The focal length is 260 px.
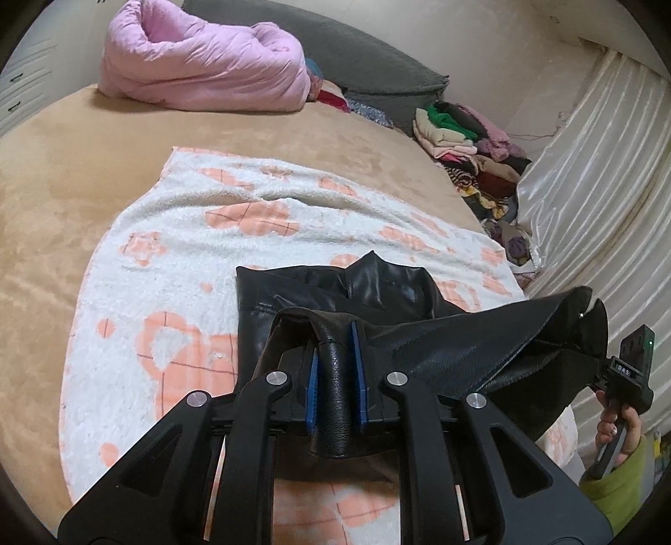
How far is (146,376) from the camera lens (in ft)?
0.614

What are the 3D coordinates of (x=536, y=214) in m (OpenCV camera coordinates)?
(1.586, -0.435, 1.548)

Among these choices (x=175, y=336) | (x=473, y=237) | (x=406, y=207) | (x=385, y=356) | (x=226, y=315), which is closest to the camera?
(x=385, y=356)

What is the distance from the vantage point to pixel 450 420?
6.2cm

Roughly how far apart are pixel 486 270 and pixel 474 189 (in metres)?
1.219

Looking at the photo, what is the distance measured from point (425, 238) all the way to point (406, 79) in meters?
1.686

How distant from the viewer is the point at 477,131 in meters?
1.472

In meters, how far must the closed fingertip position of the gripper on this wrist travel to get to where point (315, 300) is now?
0.170

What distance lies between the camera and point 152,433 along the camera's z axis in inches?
1.84

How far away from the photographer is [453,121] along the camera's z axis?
145.4 centimetres

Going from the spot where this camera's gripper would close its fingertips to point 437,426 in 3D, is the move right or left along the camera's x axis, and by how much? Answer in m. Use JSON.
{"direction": "right", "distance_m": 0.027}

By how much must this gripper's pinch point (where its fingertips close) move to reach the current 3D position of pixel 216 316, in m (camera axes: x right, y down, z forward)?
(-0.136, 0.019, 0.140)

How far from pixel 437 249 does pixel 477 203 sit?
140.4cm

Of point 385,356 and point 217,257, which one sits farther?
point 217,257

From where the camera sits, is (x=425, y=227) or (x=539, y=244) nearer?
(x=425, y=227)

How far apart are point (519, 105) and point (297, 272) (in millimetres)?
3015

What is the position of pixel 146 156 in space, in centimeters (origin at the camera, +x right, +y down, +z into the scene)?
(-39.4, -23.6, 39.5)

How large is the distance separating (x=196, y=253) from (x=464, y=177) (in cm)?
175.8

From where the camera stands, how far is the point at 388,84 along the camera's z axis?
5.096 ft

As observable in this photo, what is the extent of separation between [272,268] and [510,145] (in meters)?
2.047

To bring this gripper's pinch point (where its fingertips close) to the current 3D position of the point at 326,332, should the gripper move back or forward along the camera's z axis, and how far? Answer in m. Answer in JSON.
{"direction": "back", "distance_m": 0.029}

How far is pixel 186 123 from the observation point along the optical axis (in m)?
0.549

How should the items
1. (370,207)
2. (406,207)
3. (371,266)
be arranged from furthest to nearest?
(406,207) → (370,207) → (371,266)

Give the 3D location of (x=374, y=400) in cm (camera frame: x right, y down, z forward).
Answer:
(1.2, 3.9, 6.9)

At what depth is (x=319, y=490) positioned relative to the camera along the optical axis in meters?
0.174

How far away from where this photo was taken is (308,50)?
1335 mm
